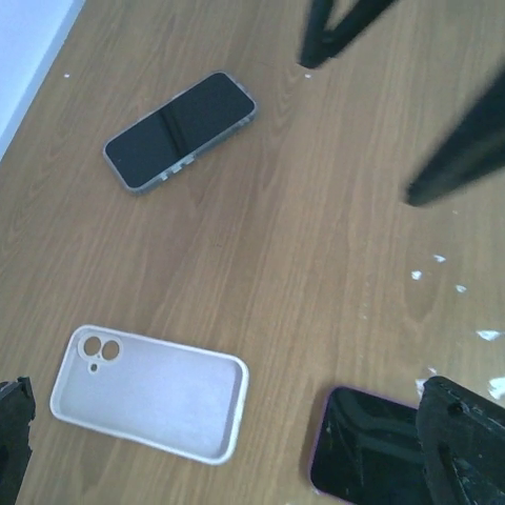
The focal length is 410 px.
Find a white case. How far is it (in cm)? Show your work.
Pixel: (170, 397)
Endpoints: (137, 440), (166, 341)
Span in the image = sqrt((166 - 137)**2 + (440 - 341)**2) = 103 px
Physical span ~ 7.6 cm
Distance = focal length * physical span / span in the image = 410 * 7.6 / 103 = 30.3 cm
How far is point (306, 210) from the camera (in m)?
0.352
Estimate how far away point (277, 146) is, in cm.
38.3
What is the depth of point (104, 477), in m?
0.305
